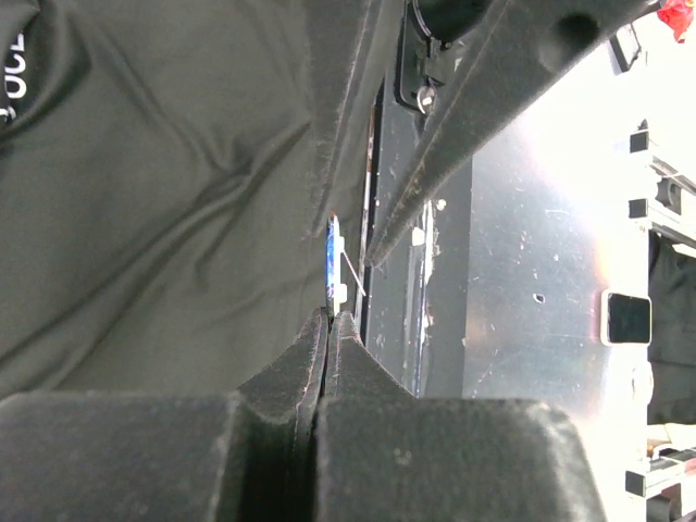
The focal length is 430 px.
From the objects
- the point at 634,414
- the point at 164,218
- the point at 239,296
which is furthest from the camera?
the point at 634,414

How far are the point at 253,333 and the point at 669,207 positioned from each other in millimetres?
795

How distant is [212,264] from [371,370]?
8.43 inches

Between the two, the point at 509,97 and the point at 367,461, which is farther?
the point at 509,97

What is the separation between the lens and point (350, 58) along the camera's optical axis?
85mm

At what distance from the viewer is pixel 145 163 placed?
0.850 feet

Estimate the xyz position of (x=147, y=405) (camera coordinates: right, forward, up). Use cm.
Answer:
(-1.6, 3.4, -1.1)

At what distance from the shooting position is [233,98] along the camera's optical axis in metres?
0.293

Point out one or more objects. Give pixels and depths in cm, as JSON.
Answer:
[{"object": "brooch", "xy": [334, 261], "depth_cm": 14.2}]

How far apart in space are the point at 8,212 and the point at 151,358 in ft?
0.356

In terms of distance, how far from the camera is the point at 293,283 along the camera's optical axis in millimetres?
317

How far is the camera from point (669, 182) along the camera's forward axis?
0.755 m

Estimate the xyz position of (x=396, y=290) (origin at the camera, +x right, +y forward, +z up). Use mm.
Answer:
(40, 378, -22)

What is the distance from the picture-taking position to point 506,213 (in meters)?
0.479

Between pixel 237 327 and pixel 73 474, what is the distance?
267 millimetres

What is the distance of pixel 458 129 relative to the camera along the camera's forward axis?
0.289ft

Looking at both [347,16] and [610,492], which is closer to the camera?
[347,16]

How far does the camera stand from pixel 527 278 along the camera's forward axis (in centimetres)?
49.9
